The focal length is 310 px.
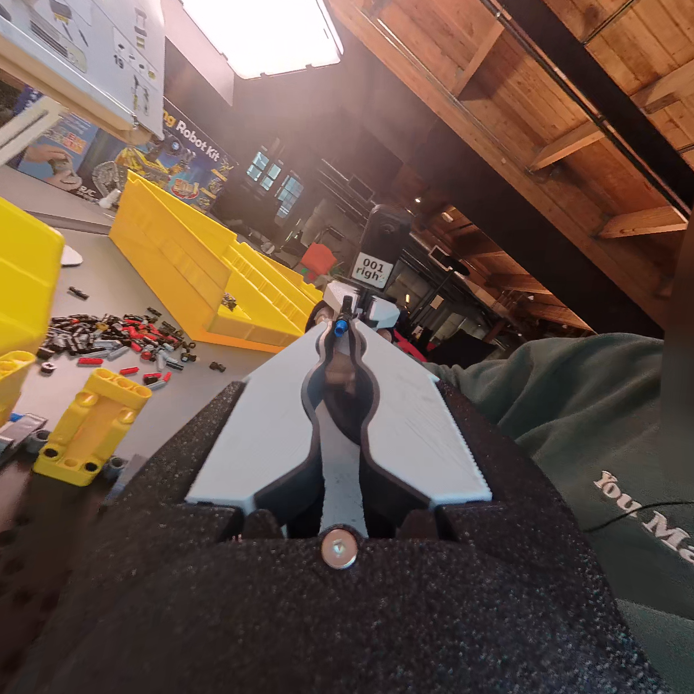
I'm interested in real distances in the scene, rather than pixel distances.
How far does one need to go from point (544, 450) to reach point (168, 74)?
82.5cm

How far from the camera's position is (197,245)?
0.373 meters

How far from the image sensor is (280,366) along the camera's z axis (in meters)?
0.103

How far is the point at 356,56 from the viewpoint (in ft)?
12.055

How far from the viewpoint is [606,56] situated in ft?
8.099

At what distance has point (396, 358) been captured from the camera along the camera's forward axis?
0.107m

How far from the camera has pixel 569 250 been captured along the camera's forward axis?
3953 mm

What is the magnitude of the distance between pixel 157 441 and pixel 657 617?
0.330m

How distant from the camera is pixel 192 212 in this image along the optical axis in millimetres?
544

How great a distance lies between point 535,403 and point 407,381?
354 mm

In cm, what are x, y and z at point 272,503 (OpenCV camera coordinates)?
(-1.6, 3.3, 6.4)

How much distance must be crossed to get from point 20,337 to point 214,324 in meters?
0.204

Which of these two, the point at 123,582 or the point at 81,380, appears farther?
the point at 81,380

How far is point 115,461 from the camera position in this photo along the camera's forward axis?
154 millimetres

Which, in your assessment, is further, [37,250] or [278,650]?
[37,250]

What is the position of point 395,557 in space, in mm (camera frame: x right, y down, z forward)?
(8, 35, 50)

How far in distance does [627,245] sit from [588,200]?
775 mm

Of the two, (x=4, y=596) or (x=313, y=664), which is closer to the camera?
(x=313, y=664)

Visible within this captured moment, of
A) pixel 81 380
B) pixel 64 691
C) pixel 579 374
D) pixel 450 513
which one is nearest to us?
pixel 64 691

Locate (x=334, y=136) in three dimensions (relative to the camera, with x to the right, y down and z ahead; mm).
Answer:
(-183, -3045, 4549)

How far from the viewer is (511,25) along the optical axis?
233.4 centimetres

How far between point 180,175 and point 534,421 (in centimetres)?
76.5

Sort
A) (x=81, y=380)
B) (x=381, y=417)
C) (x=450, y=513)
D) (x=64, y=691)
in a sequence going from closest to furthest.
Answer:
(x=64, y=691) < (x=450, y=513) < (x=381, y=417) < (x=81, y=380)
